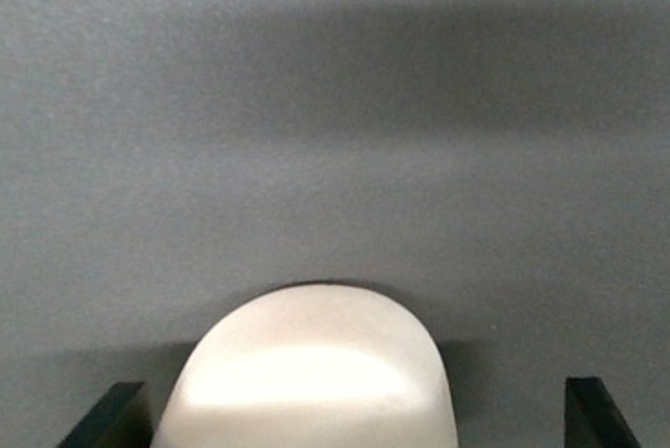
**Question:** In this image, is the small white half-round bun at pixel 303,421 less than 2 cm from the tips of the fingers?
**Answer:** no

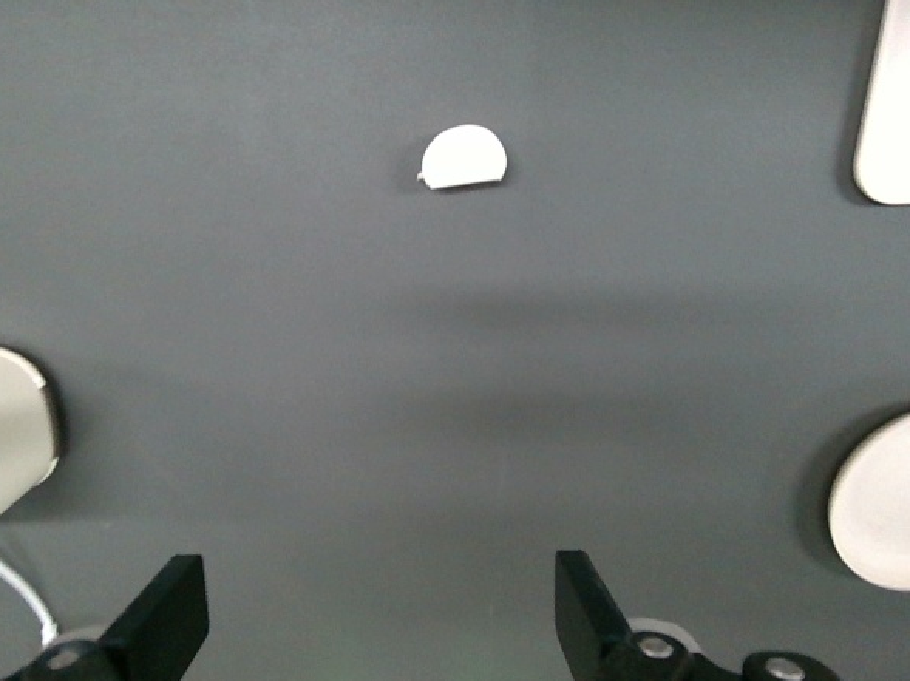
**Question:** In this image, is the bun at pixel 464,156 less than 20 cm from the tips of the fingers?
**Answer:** no

